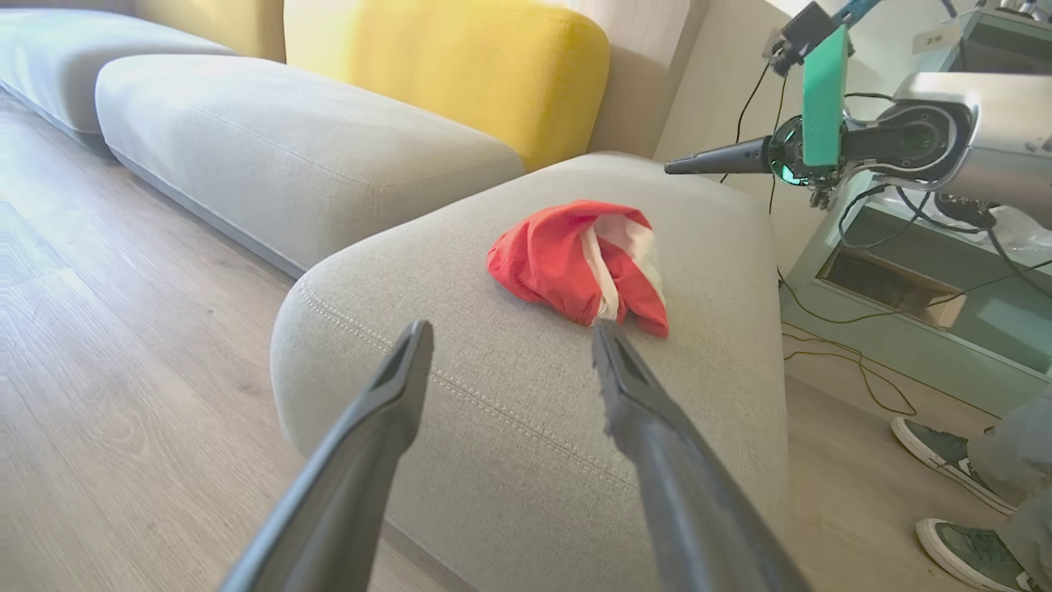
<question>From this photo, how wide is the garment?</question>
<answer>Roughly 4.6 in.</answer>
<question>Please compare the yellow back cushion and the garment and say which is nearer to the camera.</question>
<answer>The garment.</answer>
<question>Is the seat nearer the camera than the pale cabinet, or is it the reverse?</question>
<answer>The seat.</answer>
<question>Measure the straight-line distance from the yellow back cushion to the garment.</question>
<answer>Roughly 38.1 in.</answer>
<question>Determine the length of the garment.</question>
<answer>Roughly 6.5 in.</answer>
